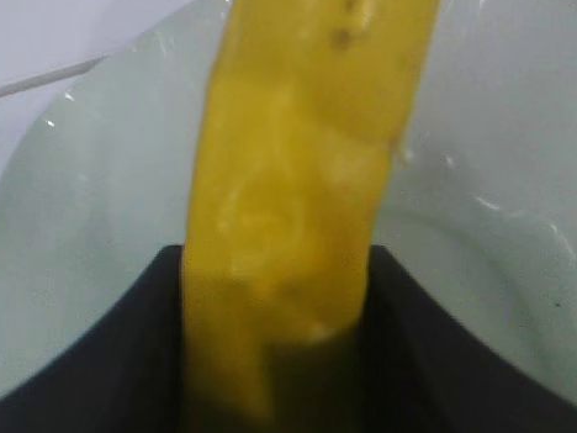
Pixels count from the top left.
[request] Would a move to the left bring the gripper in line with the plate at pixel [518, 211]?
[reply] no
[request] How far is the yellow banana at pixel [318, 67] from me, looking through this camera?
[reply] Depth: 95mm.
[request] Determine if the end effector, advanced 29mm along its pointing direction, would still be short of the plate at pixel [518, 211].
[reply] yes
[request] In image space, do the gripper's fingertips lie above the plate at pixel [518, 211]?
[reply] No.
